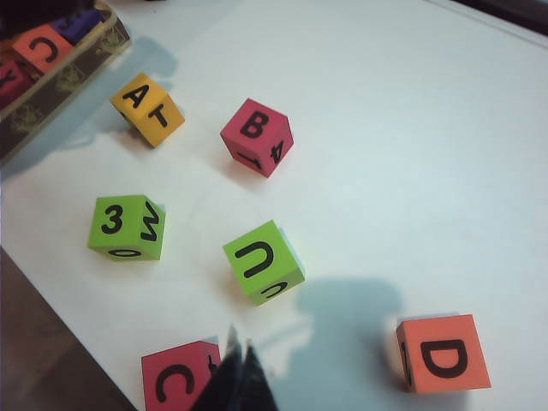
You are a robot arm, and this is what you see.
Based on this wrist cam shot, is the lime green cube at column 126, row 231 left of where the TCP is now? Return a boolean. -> True
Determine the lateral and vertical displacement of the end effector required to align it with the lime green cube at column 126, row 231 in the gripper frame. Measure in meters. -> left 0.140, then down 0.133
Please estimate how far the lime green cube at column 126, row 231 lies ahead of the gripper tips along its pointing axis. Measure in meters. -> 0.236
